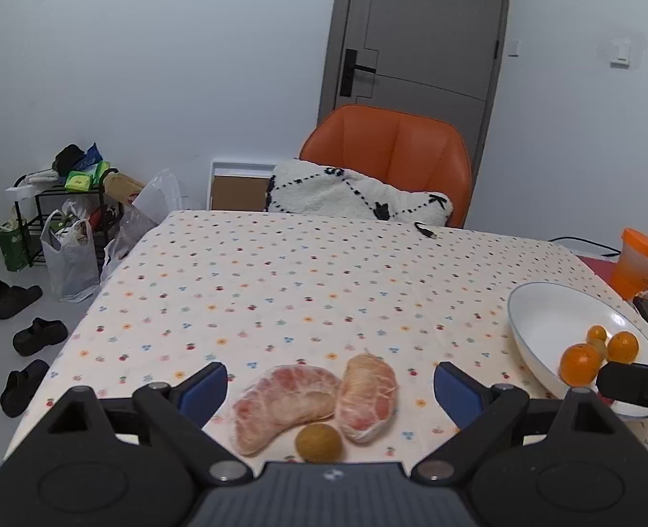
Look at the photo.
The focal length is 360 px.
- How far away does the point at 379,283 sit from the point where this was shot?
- Looks like 15.3 inches.
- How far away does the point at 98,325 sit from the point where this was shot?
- Looks like 10.4 inches.
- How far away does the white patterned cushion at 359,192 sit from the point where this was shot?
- Looks like 34.7 inches.
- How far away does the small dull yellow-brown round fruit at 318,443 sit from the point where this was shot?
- Looks like 7.2 inches.
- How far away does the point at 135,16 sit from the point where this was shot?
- Looks like 48.3 inches.
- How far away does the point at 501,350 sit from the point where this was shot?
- Looks like 11.9 inches.
